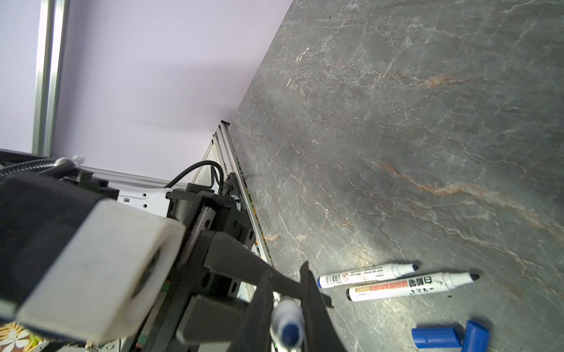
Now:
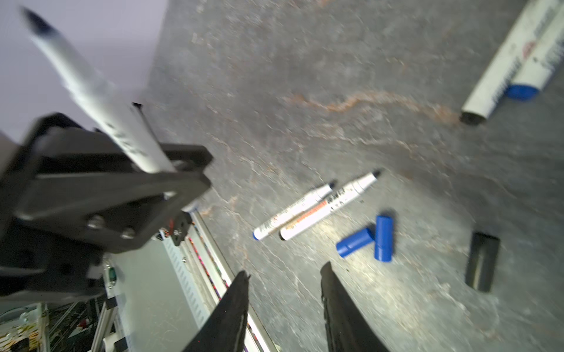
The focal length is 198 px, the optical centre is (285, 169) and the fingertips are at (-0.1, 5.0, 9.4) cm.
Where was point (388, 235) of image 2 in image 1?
[480, 349]
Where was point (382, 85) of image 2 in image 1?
[493, 184]
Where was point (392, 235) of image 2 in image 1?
[486, 350]
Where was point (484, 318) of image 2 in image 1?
out of view
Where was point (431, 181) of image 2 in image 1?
[549, 310]
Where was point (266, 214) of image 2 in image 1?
[333, 265]
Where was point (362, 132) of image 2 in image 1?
[461, 224]
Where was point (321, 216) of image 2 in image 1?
[398, 294]
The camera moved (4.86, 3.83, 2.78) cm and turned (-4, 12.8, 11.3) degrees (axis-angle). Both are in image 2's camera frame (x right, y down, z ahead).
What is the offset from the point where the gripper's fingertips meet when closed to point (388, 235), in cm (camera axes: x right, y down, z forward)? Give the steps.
Match in image 1: (480, 349)
Lens distortion: small
Without the rotation = (480, 349) rotated by (4, -12.8, -11.3) degrees = (423, 270)
Disparity in x = 423 - 388 = 35 px
Pixels from centre = 423 - 285 = 138 px
Depth = (focal length * move right - pixels from centre * move ahead) / disparity = (198 * 4.86 - 138 * 2.78) / 35 = (962.28 - 383.64) / 35 = 578.64 / 35 = 16.5 cm
Right of the camera ~ 8.6 cm
Down from the camera ~ 5.2 cm
From the fingertips = (right, down, depth) - fingertips = (8.6, 5.2, 16.5) - (-0.1, 5.0, 9.4) = (8.7, 0.2, 7.1) cm
Between the fingers? no
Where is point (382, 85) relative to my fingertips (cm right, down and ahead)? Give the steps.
Match in image 1: (493, 184)
Lens distortion: small, but non-square pixels can throw off triangulation
Estimated depth ~ 17.6 cm
Right of the camera ~ 8.6 cm
Down from the camera ~ -7.0 cm
From the fingertips = (right, down, depth) - fingertips = (8.6, -7.0, 17.6) - (-0.1, 5.0, 9.4) = (8.7, -12.0, 8.2) cm
Between the fingers? no
